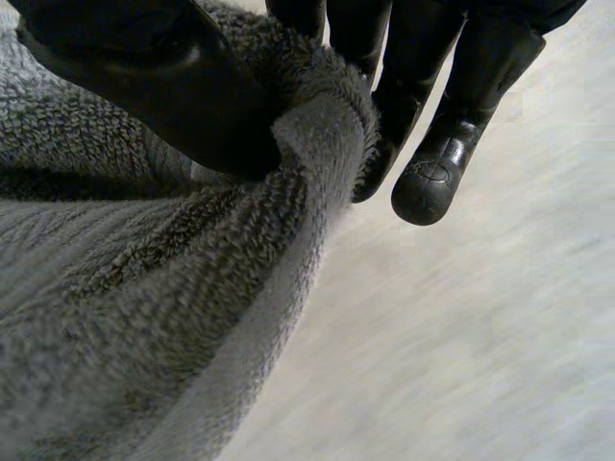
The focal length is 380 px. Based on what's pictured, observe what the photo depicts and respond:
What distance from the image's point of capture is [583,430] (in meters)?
0.511

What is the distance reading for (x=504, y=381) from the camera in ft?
1.713

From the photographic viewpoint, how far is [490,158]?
1.900ft

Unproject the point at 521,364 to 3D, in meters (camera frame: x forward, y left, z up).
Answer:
(0.527, -0.305, -0.193)

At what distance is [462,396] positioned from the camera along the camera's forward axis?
0.515m

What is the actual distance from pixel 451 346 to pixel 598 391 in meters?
0.211

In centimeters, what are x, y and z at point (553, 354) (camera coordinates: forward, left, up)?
(53.0, -35.3, -18.1)

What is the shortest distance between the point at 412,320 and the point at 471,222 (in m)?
0.171

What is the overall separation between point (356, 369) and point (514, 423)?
230mm

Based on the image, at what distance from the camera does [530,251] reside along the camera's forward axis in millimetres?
557

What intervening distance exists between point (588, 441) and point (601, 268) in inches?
9.41

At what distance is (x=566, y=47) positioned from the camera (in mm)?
606

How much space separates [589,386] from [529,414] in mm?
94

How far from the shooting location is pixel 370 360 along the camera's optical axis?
515mm

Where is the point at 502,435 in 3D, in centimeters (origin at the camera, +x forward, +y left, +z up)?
(50.8, -26.9, -28.3)

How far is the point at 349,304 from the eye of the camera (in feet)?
1.734

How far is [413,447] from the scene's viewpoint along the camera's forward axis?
0.498m

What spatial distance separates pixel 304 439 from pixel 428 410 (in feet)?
0.562
